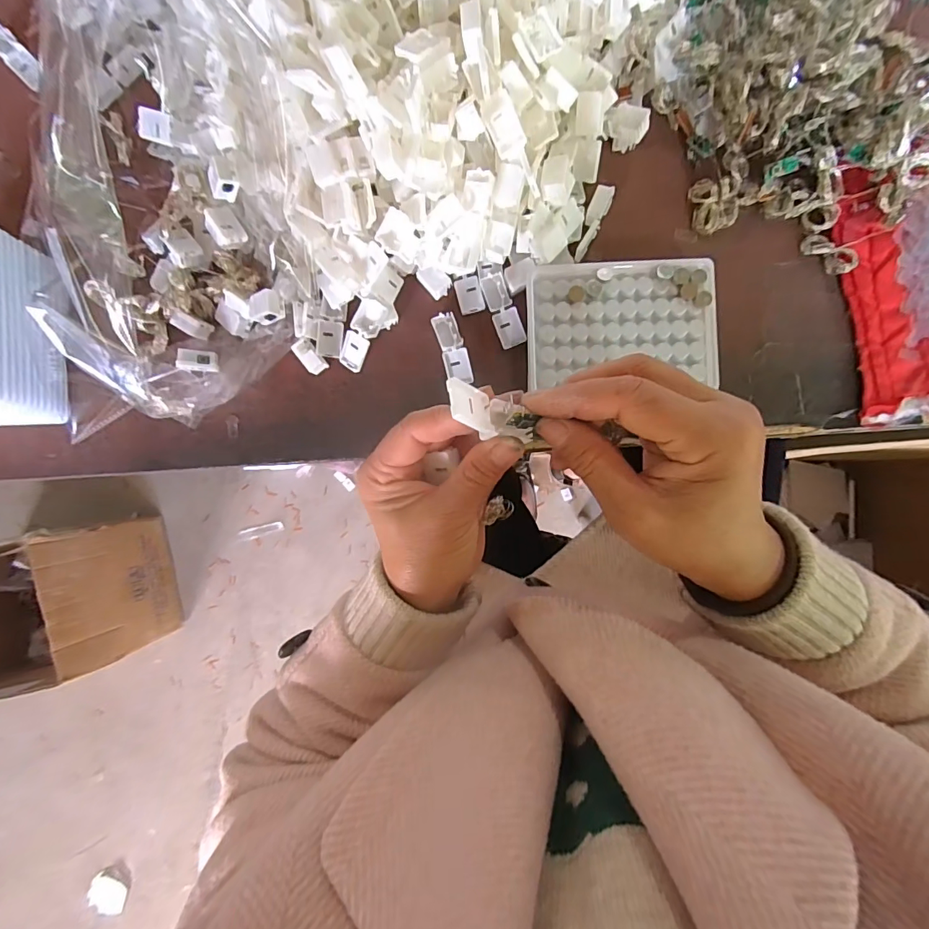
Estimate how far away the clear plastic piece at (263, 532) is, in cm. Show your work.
Edge pixels: (237, 537), (284, 525)
Real size ≈ 11.6 cm
Size in pixels = √((284 - 237)² + (537 - 525)²) = 49 px
Focal length ≈ 460 px
Distance from the camera = focal length · real size / size in pixels = 460 · 11.6 / 49 = 108.9 cm
